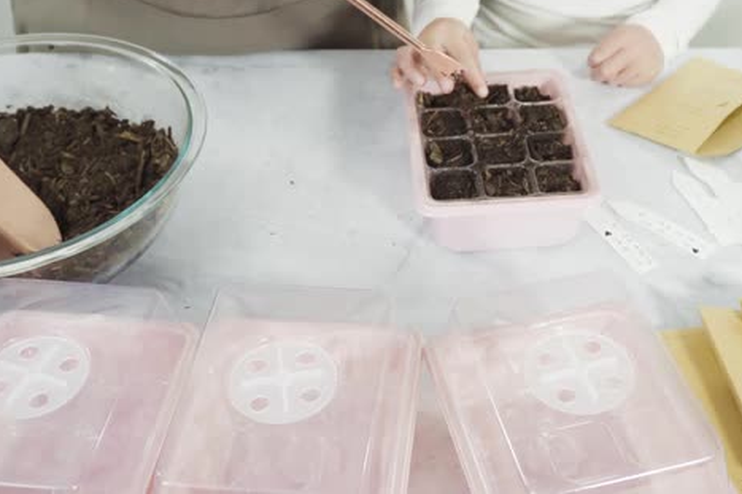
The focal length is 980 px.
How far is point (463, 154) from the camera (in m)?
0.739
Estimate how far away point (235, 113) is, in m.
0.842
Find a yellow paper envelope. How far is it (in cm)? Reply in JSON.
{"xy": [704, 110], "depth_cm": 84.2}
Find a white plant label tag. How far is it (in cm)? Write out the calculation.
Position in the image: (664, 229)
Edges: (610, 202), (712, 253)
Size in pixels = sqrt((712 - 610)**2 + (253 - 202)**2) = 114 px
Actual size ~ 8.7 cm
Distance = focal length * actual size / size in pixels = 980 * 8.7 / 114 = 74.8 cm
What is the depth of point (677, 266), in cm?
73.0
